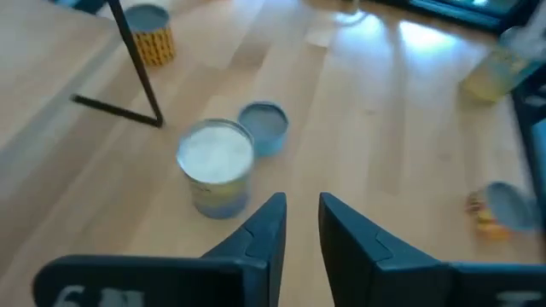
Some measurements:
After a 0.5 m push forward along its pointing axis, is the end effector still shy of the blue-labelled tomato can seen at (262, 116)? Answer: No.
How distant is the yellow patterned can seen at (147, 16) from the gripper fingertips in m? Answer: Roughly 0.399 m.
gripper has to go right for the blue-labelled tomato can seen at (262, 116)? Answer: No.
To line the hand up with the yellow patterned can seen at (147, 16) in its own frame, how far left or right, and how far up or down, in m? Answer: 0.192 m to the left / 0.109 m up.
